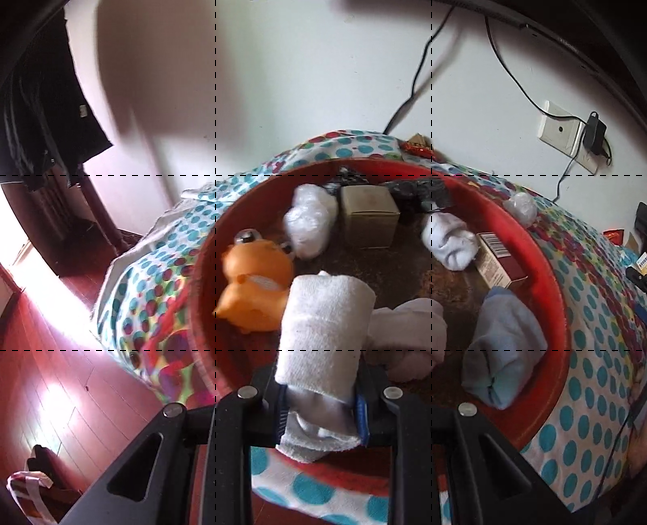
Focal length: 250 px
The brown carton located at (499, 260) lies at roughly 180 millimetres from the camera.
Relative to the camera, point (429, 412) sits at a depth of 67 millimetres.
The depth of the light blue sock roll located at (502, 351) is 117 millimetres.
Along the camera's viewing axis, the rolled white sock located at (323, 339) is 93 millimetres out.
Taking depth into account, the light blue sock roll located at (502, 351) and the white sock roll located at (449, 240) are 114 millimetres apart.
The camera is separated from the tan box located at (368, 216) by 199 millimetres.
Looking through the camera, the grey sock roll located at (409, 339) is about 123 millimetres away.
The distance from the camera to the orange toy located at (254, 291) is 142 millimetres.
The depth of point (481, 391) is 128 millimetres.
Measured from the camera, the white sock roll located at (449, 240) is 198 millimetres away.
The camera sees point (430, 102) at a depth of 321 millimetres.
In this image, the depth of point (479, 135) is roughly 324 millimetres.
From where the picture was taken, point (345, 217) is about 210 millimetres away.
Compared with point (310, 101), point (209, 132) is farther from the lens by 114 millimetres.
